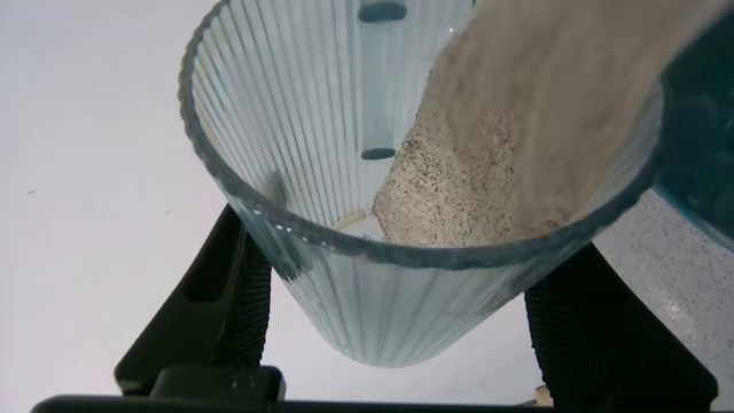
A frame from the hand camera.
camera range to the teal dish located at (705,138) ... 135 mm
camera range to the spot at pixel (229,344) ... 76 mm
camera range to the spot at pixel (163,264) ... 382 mm
